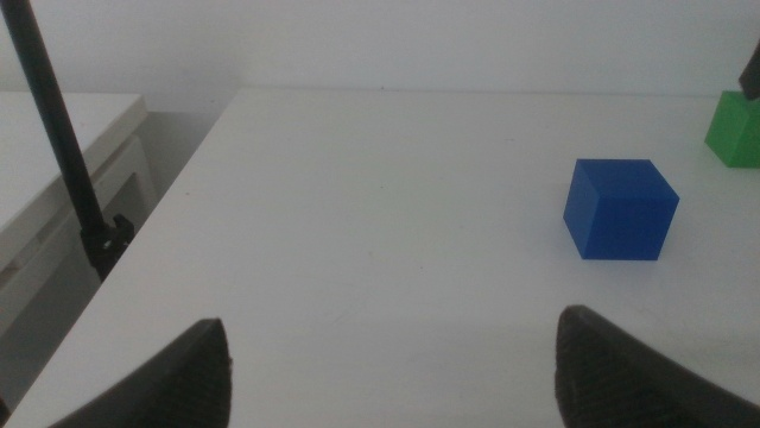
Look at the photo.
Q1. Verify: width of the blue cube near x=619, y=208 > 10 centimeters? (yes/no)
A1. No

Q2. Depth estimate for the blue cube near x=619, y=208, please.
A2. 34 centimeters

